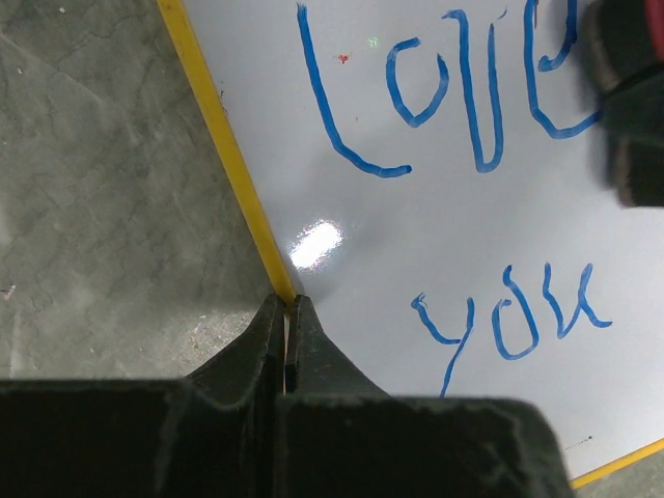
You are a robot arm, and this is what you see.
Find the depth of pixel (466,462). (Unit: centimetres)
About 3.1 cm
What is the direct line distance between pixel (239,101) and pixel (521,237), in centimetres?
About 11.1 cm
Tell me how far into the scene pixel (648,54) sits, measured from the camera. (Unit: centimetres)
About 13.4 cm
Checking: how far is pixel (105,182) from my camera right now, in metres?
About 0.126 m
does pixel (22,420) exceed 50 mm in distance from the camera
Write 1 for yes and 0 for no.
0
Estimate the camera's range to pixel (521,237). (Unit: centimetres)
About 16.7 cm
